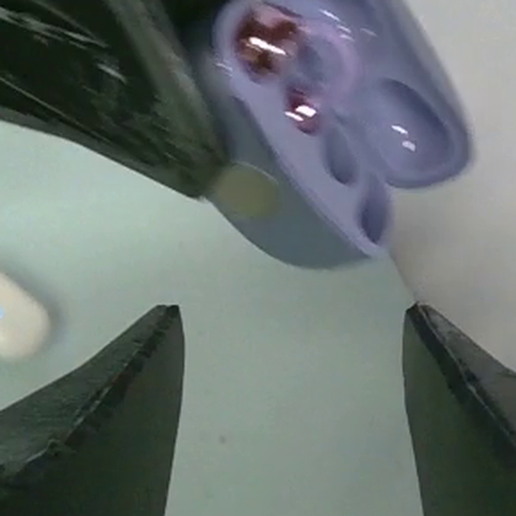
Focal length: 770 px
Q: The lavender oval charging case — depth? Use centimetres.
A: Approximately 15.4 centimetres.
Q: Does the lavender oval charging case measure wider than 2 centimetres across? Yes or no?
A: Yes
